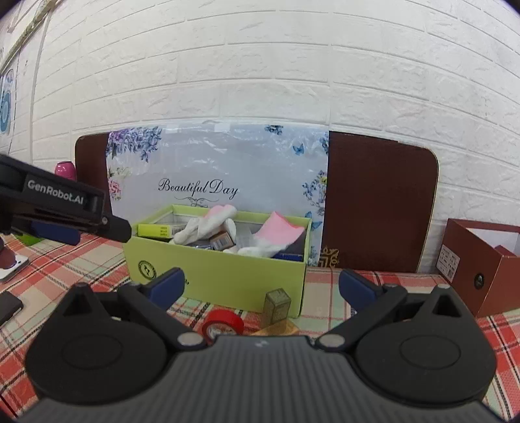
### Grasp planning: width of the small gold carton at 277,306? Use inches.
Looks like 1.2 in.

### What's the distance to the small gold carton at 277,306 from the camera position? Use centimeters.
I'd estimate 24.6 cm.

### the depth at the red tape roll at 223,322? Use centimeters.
23.6 cm.

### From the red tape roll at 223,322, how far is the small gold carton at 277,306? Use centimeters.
Approximately 6.1 cm.

